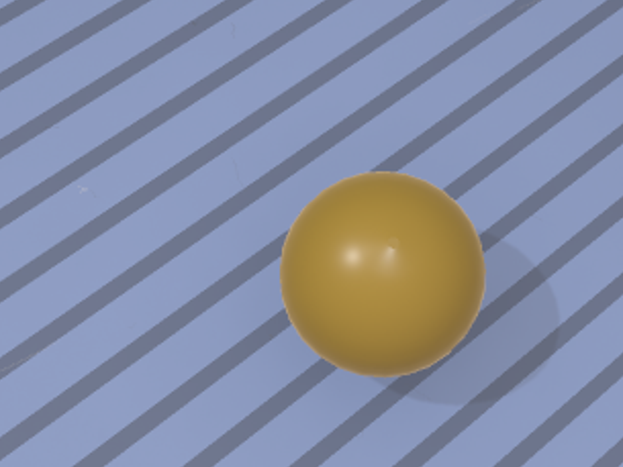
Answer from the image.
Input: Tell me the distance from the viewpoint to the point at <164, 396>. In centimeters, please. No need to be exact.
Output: It's about 21 centimeters away.
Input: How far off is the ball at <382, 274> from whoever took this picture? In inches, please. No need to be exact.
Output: I'd say 7 inches.
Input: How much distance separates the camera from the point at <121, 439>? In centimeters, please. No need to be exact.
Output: Estimated at 21 centimeters.
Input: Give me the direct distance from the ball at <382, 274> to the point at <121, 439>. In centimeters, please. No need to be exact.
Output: Looks like 7 centimeters.
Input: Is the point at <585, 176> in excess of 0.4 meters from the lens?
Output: Nope
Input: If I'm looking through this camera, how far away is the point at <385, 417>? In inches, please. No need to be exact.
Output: I'd say 8 inches.
